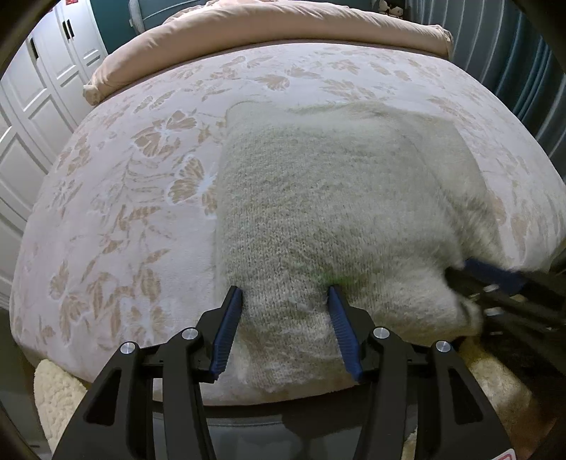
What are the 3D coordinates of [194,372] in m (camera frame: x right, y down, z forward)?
(-0.031, 0.046, 0.059)

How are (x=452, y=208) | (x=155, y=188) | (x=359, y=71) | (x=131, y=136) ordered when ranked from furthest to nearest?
(x=359, y=71), (x=131, y=136), (x=155, y=188), (x=452, y=208)

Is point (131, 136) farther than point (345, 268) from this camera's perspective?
Yes

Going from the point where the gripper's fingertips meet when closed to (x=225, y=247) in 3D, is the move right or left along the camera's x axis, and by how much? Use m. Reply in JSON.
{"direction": "left", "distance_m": 0.036}

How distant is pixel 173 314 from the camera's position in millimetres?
154

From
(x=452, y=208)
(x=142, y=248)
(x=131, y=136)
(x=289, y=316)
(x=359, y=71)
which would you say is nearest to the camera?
(x=289, y=316)

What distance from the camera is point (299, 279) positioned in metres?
0.115

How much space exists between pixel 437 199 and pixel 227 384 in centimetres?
21.7

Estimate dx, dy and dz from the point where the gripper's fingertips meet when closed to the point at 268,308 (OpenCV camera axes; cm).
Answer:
(-0.8, 0.3, -2.0)

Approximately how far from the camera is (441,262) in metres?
0.127

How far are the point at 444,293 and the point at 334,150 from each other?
13.0 centimetres

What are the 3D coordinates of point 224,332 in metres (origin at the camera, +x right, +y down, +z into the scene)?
(-0.025, 0.039, 0.081)

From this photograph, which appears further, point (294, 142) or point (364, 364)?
point (294, 142)

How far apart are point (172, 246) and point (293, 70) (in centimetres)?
43.1

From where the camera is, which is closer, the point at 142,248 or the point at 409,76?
the point at 142,248

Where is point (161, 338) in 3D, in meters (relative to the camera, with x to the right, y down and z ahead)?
(-0.101, 0.083, 0.143)

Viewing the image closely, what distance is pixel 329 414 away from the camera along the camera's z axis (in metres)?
0.129

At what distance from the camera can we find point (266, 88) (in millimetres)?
328

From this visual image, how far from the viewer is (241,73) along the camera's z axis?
1.244 ft

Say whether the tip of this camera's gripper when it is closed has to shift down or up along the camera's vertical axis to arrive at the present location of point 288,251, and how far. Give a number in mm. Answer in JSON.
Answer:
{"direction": "up", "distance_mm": 27}

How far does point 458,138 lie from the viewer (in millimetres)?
164

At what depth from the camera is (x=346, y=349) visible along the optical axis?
0.076m

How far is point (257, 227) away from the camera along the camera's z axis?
127mm

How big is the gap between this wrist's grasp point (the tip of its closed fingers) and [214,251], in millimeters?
87

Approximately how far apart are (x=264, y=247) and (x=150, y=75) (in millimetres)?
828

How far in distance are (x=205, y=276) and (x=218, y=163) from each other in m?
0.137

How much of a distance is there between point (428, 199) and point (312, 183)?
91 mm
